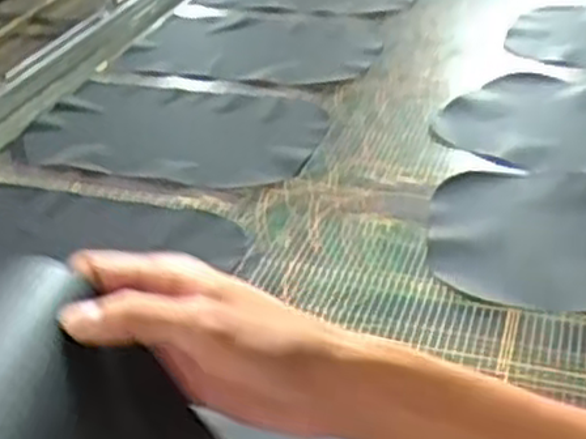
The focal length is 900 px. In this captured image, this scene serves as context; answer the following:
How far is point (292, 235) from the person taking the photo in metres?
1.182

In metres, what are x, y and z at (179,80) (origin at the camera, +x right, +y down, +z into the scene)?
(-0.204, -0.252, 1.619)

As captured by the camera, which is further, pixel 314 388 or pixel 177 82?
pixel 177 82

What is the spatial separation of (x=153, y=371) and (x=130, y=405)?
0.80 inches

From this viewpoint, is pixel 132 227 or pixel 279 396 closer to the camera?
pixel 279 396

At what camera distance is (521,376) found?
3.140ft

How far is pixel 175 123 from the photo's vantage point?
1.497 metres

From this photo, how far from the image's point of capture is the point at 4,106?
154.1 centimetres

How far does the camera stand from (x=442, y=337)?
1.021 metres

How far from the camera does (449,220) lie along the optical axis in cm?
122.1

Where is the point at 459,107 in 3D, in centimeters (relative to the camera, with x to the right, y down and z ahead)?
(28.0, -18.8, 152.8)

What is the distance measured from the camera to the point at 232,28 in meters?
1.885

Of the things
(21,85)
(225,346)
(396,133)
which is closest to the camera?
(225,346)

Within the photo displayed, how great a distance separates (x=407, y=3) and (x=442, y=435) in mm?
1689

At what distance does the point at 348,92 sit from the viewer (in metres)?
1.546

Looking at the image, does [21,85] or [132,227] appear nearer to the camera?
[132,227]

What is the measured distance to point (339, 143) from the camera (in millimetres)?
1427

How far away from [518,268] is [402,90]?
0.502 meters

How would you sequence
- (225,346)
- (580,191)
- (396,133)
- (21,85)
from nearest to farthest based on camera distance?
(225,346) → (580,191) → (396,133) → (21,85)

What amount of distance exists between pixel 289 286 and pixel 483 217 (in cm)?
31.8

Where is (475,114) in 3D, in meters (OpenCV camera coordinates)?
(0.301, -0.174, 1.507)

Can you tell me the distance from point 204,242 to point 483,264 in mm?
365

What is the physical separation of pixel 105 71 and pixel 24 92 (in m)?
0.178
